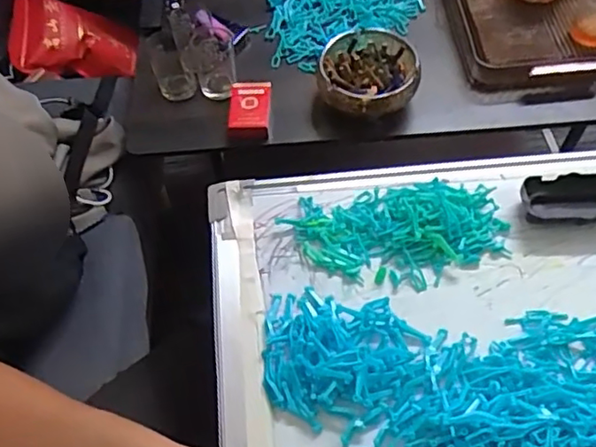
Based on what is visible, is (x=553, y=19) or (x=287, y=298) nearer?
(x=287, y=298)

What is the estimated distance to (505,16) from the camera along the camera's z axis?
923 millimetres

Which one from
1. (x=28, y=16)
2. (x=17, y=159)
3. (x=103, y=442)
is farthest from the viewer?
(x=28, y=16)

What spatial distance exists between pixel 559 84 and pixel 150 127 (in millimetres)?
586

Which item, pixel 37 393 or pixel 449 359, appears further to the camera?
pixel 449 359

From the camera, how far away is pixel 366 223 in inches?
24.24

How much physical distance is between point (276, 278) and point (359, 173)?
0.153m

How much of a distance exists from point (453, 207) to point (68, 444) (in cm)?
40.9

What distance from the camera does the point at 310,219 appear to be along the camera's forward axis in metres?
0.620

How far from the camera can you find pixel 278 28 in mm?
974

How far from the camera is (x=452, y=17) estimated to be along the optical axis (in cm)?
93.0

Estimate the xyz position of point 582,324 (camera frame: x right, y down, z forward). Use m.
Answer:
(0.259, 0.092, 0.561)

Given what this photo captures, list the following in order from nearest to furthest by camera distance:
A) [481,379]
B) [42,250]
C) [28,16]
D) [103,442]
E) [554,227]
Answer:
[103,442] → [481,379] → [554,227] → [42,250] → [28,16]

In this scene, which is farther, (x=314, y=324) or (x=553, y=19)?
(x=553, y=19)

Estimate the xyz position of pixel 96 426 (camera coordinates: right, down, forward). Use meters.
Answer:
(-0.141, 0.142, 0.406)

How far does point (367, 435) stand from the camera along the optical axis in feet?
1.671

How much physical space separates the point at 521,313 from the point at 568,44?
0.498 metres

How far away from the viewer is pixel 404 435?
505mm

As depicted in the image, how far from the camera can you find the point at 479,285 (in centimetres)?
58.7

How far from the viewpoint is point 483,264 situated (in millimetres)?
598

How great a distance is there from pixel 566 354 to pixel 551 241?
0.120 meters

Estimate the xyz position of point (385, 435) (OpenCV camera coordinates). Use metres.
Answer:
(0.073, 0.179, 0.505)

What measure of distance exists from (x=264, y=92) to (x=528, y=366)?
1.734ft
